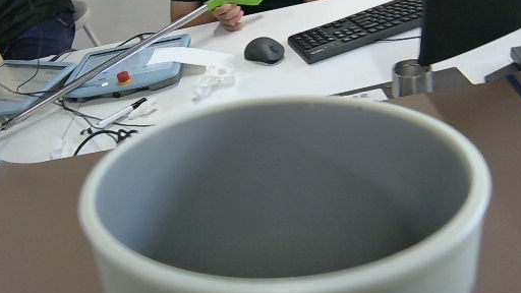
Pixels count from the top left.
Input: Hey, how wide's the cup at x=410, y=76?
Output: 5.8 cm.
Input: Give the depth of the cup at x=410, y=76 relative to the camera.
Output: 69.0 cm.
